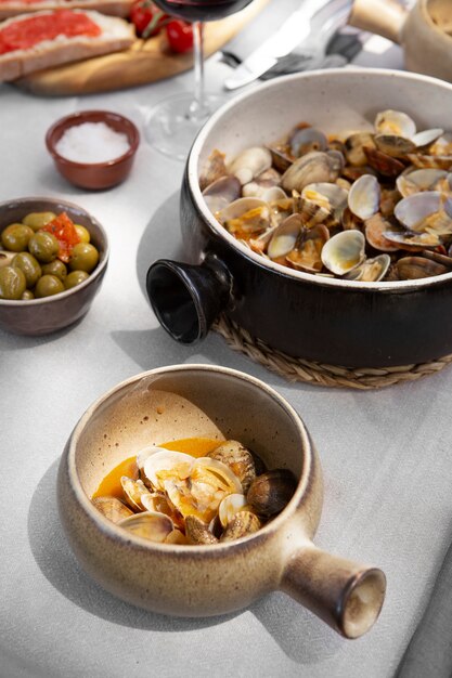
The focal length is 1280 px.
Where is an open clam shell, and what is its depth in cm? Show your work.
Location: (344, 251)
Endpoints: (327, 268), (361, 233)
Size in pixels = √((361 - 327)² + (268 - 233)²) = 49 px
True size ≈ 3.0 cm
Distance from the camera = focal length · true size / size in pixels = 1280 · 3.0 / 49 = 78.4 cm
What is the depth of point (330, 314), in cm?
74.3
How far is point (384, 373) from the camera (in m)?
0.784
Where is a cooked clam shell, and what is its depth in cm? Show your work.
Location: (309, 171)
Endpoints: (281, 182), (334, 161)
Size in pixels = √((334 - 281)² + (182 - 161)²) = 57 px
True size ≈ 3.8 cm
Distance from the camera = focal length · true size / size in pixels = 1280 · 3.8 / 57 = 85.3 cm
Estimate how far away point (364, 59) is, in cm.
109.2
